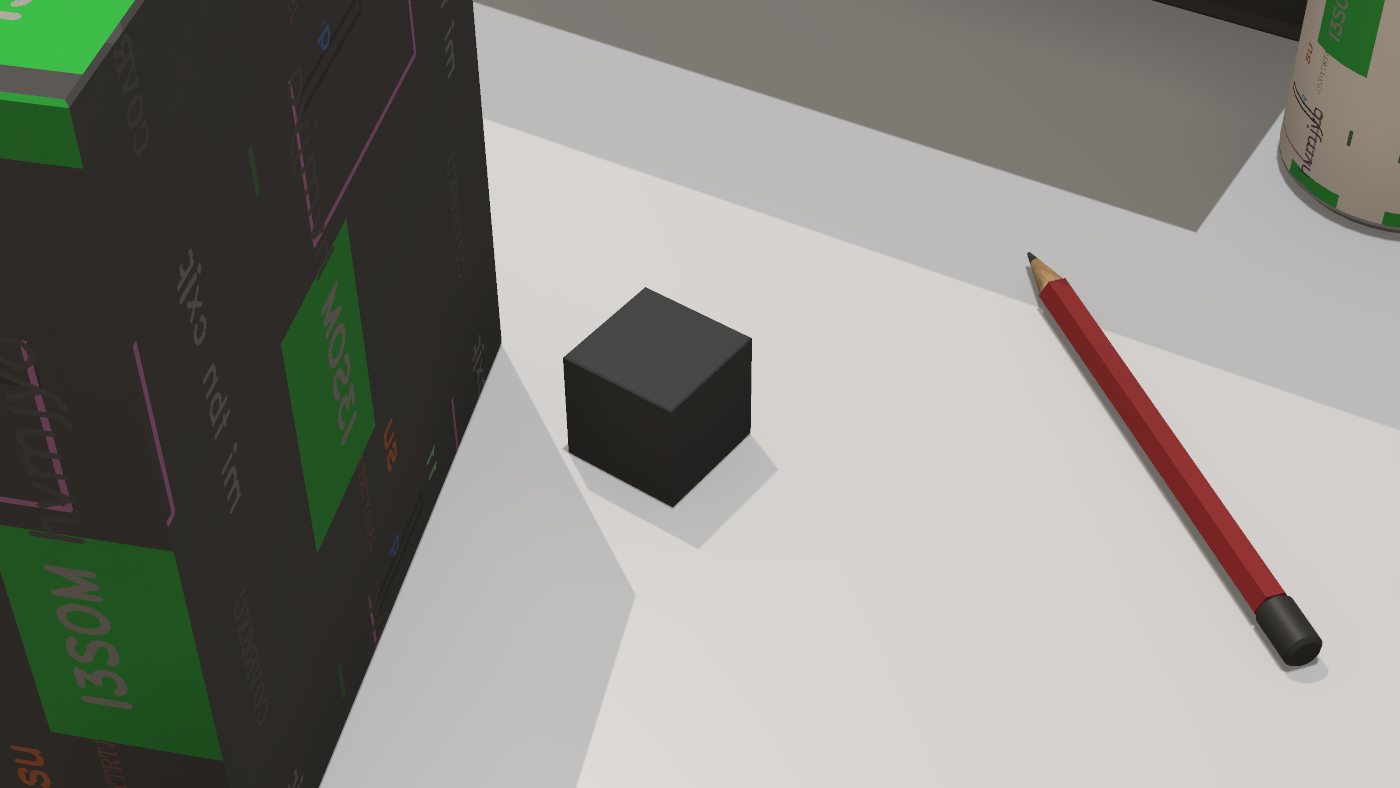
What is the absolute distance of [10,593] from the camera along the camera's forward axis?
0.393 meters

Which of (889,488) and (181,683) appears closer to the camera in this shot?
(181,683)

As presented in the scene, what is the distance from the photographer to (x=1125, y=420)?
548 millimetres

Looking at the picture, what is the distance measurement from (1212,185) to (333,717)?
29.0 centimetres

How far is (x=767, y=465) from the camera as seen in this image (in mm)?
545

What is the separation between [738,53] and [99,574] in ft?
1.099

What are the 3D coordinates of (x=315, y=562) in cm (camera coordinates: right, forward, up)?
(-7.6, 45.2, -3.3)

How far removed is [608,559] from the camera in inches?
20.58

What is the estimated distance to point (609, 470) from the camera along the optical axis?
21.33 inches

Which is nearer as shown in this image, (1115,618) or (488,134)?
(1115,618)

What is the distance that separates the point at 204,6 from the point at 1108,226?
12.43 inches

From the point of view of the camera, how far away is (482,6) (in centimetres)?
69.0

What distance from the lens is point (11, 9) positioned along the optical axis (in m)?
0.332

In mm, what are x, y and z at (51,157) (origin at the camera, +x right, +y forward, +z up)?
(-92, 322, 33)

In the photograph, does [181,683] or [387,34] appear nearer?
[181,683]

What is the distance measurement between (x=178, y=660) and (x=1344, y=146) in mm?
346

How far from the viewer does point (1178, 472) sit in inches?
20.89
